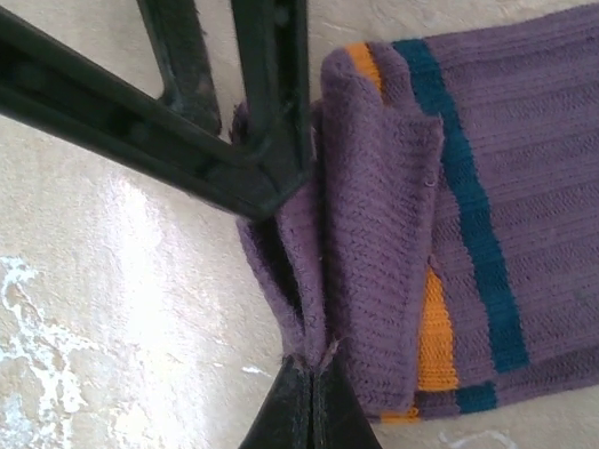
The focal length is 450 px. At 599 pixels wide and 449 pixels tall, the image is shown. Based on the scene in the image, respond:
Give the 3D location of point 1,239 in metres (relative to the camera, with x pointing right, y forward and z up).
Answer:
(-0.088, 0.133, -0.004)

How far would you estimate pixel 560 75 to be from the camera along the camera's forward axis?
129mm

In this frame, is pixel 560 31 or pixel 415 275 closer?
pixel 415 275

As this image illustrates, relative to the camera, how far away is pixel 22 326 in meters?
0.128

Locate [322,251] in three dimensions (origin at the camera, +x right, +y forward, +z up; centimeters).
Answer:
(0.5, 10.3, -0.6)

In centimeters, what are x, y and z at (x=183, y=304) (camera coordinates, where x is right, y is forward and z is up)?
(-3.3, 12.7, -2.3)

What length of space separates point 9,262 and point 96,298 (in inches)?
1.13

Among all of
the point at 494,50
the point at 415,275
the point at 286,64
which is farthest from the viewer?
the point at 494,50

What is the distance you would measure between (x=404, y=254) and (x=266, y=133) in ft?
0.169

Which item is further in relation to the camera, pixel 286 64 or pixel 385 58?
pixel 385 58

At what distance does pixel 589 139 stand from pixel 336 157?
0.248 ft

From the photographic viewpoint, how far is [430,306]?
0.113m

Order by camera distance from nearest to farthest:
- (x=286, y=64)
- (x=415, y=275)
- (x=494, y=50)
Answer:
(x=286, y=64)
(x=415, y=275)
(x=494, y=50)

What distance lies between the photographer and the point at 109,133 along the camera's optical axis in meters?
0.062

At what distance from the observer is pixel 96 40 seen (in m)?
0.144

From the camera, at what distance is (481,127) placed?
12.5 cm

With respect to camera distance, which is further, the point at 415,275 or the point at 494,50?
the point at 494,50

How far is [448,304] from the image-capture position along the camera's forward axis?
0.114 m

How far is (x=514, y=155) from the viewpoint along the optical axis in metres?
0.124

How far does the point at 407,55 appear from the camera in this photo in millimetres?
128

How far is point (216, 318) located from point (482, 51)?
0.356 feet

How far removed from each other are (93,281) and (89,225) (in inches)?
0.65

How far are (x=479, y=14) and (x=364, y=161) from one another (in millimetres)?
75
